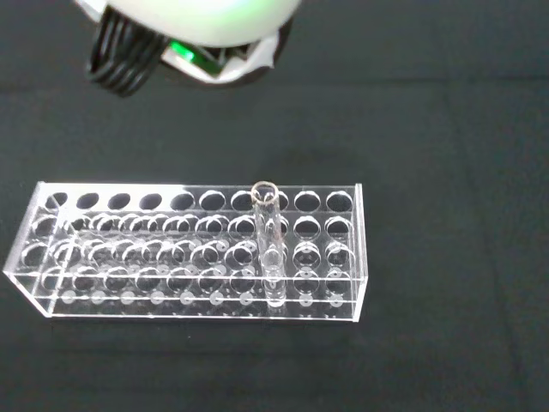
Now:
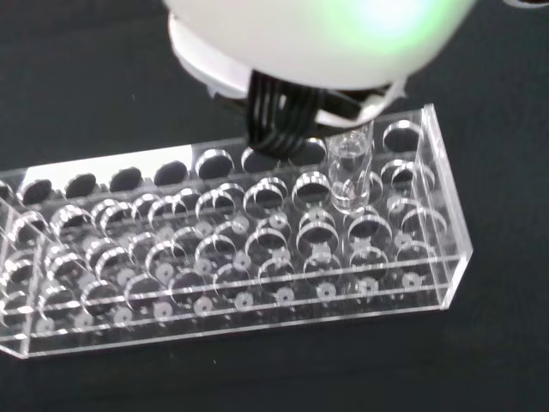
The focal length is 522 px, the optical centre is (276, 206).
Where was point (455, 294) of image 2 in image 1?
[362, 311]
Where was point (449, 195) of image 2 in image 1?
[360, 238]
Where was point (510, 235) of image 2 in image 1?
[409, 279]
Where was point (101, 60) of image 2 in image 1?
[137, 113]
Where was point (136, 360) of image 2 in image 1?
[134, 330]
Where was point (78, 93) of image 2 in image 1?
[116, 135]
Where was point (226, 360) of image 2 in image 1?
[199, 338]
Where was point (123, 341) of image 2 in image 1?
[127, 316]
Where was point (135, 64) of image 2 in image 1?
[162, 120]
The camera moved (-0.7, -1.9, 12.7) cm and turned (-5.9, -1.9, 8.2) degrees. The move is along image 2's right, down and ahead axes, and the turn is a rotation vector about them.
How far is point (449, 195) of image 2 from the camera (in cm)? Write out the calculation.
Same point in image 1: (360, 238)
Lens distortion: small
With the camera's turn undone = (360, 238) rotated by (5.9, 1.9, -8.2) degrees = (378, 171)
Shift in x = 378 − 449 = -71 px
Pixels from centre = 378 − 276 = 102 px
Depth = (focal length × move right − pixels from centre × move ahead) / shift = (522 × (-0.7) − 102 × 12.7) / (-71) = (-365.4 − 1295.4) / (-71) = -1660.8 / (-71) = 23.4 cm
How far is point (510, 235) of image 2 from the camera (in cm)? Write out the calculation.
Same point in image 1: (409, 279)
Lens distortion: small
With the camera's turn undone = (409, 279) rotated by (5.9, 1.9, -8.2) degrees = (432, 204)
Shift in x = 432 − 510 = -78 px
Pixels from centre = 432 − 276 = 156 px
Depth = (focal length × move right − pixels from centre × move ahead) / shift = (522 × (-0.7) − 156 × 12.7) / (-78) = (-365.4 − 1981.2) / (-78) = -2346.6 / (-78) = 30.1 cm
